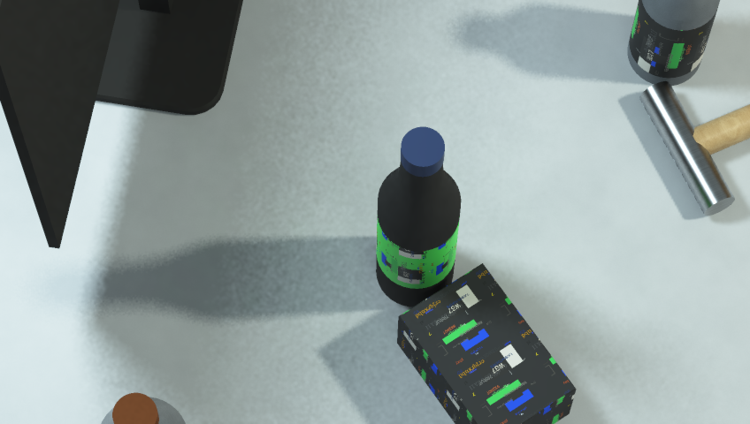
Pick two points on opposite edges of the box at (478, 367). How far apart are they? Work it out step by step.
Real size ≈ 9.1 cm
Edges: (436, 398), (531, 330)
Apparent size = sqrt((531 - 436)^2 + (398 - 330)^2) = 117 px
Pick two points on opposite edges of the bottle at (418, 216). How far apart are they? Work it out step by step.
Real size ≈ 5.9 cm
Edges: (377, 214), (459, 218)
Apparent size = sqrt((459 - 377)^2 + (218 - 214)^2) = 82 px
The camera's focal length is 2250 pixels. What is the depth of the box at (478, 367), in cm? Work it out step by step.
Distance = focal length * real size / apparent size = 2250 * 9.1 / 117 = 175.0 cm
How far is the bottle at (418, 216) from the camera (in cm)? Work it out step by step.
Distance = focal length * real size / apparent size = 2250 * 5.9 / 82 = 161.9 cm
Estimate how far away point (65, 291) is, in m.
1.735
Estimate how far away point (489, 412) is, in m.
1.636
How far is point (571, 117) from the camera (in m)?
1.796
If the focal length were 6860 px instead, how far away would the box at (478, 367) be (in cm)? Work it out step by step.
Distance = focal length * real size / apparent size = 6860 * 9.1 / 117 = 533.6 cm
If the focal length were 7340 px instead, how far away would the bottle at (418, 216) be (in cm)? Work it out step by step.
Distance = focal length * real size / apparent size = 7340 * 5.9 / 82 = 528.1 cm
